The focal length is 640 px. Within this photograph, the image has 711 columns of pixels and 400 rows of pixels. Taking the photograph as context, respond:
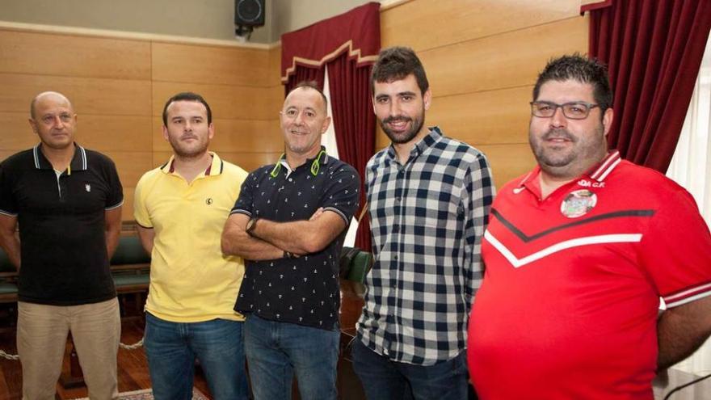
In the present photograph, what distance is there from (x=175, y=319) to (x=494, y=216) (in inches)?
53.4

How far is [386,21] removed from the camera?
213 inches

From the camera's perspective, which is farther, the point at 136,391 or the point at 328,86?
the point at 328,86

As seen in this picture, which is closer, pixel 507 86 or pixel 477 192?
pixel 477 192

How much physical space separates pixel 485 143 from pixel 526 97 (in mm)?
488

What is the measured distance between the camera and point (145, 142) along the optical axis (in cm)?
711

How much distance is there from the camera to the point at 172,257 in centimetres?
256

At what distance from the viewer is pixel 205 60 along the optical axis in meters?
7.32

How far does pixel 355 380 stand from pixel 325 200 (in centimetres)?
124

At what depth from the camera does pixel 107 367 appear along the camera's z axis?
3.13 meters

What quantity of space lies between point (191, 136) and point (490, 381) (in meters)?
1.59

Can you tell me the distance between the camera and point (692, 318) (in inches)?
57.7

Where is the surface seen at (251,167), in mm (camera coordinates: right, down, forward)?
(-1240, -386, 7629)

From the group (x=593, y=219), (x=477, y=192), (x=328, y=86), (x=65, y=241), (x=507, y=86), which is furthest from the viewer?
(x=328, y=86)

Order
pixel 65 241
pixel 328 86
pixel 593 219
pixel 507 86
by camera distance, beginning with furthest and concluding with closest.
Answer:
pixel 328 86
pixel 507 86
pixel 65 241
pixel 593 219

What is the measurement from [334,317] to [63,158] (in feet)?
5.46

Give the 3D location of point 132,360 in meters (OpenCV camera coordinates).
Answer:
(-1.76, 1.27, 5.04)

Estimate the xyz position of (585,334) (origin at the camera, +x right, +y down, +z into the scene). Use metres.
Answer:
(0.54, 0.32, 1.51)

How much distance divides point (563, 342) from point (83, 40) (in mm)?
6513

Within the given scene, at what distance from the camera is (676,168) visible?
3.43 meters

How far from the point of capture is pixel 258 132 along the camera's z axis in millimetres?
7660

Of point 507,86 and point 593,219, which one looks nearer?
point 593,219

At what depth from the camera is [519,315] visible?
163 cm
